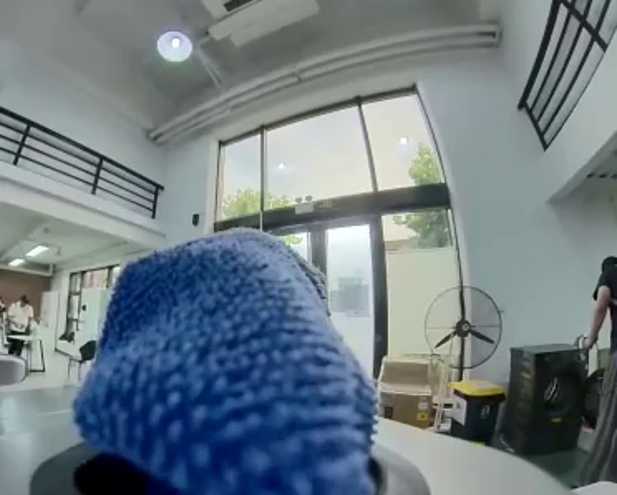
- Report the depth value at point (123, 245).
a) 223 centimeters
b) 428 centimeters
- b
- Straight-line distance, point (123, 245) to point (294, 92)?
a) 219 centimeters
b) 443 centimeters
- b
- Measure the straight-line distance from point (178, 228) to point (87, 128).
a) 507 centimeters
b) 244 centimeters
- b
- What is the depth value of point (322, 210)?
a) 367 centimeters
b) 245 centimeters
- a
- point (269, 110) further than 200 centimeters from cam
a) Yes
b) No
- a
